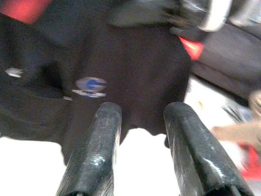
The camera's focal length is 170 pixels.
[request] From where this photo was taken, how far away is the spot at (194, 124)?
[reply] 69 millimeters
[request] how much further is the spot at (179, 107) than the spot at (213, 135) from the cam
[reply] 21 millimeters
[request] For the log: distance between the spot at (179, 107) and the spot at (194, 124)?
[reply] 18 millimeters
